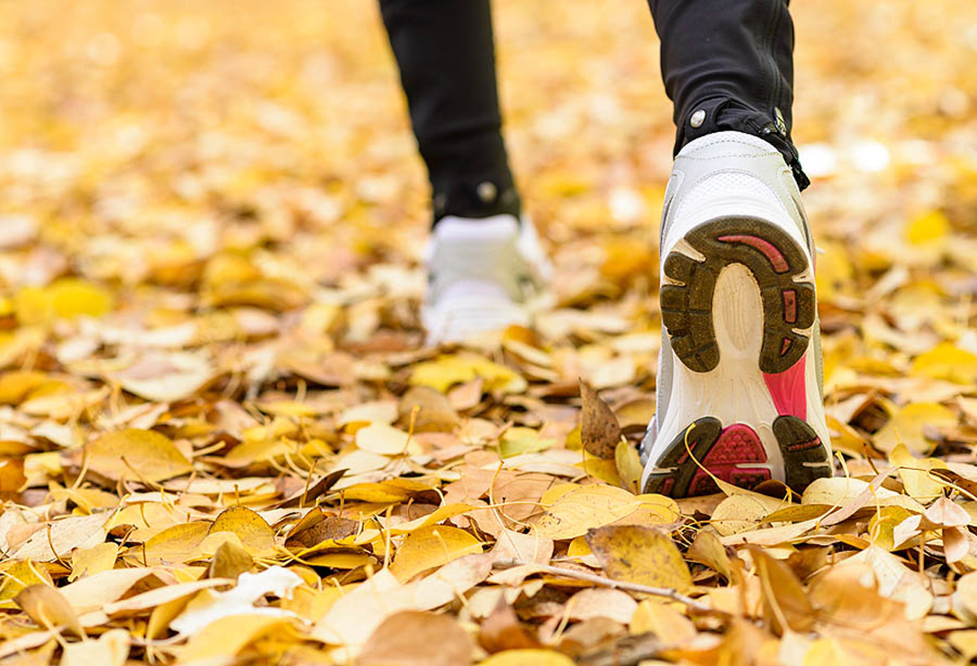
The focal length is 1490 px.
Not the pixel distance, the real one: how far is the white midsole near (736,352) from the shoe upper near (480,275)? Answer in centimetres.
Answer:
Roughly 37.7 cm
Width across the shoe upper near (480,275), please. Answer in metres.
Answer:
Roughly 0.090 m
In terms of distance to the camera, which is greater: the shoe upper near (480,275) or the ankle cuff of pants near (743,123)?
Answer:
The shoe upper
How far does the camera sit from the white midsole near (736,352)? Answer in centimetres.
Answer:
Roughly 69.3 cm
